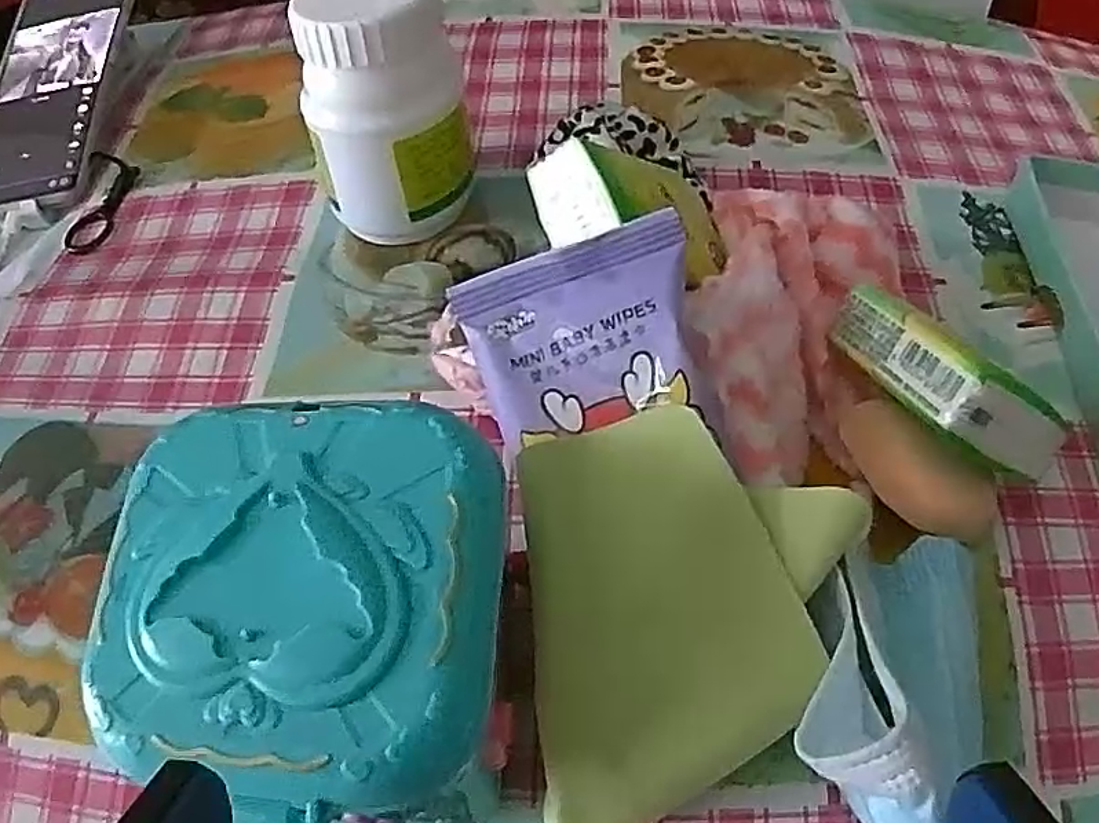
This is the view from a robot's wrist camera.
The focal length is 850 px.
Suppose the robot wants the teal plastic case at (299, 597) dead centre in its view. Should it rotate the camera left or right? left
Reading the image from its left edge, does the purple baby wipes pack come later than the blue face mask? no
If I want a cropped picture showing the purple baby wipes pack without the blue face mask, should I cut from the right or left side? right
